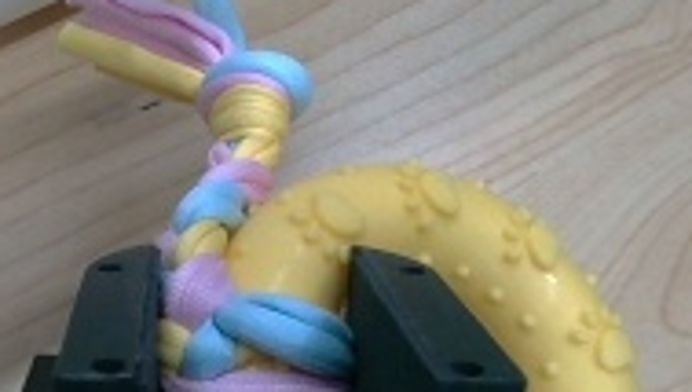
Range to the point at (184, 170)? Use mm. Around 177 millimeters.
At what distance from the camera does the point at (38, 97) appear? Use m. 0.177 meters from the camera.
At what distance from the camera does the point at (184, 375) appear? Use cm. The depth is 8.9 centimeters.
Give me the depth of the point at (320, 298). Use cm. Roughly 9.8 centimeters from the viewpoint.
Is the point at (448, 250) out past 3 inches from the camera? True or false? True
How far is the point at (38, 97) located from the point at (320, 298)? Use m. Roughly 0.110 meters in a straight line.
